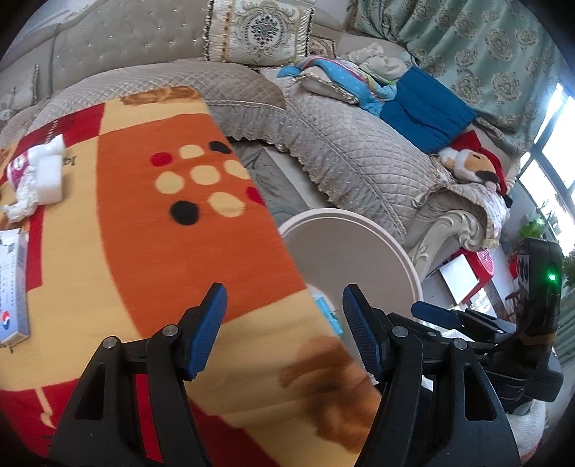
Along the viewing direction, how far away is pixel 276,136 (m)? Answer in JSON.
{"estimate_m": 1.087}
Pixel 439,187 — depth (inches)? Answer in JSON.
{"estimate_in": 19.4}
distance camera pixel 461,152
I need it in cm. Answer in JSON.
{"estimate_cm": 69.3}
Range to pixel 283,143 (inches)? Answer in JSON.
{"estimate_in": 43.0}
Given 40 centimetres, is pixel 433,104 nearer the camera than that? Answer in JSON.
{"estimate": false}
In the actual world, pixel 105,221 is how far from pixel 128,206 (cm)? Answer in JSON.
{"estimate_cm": 2.9}
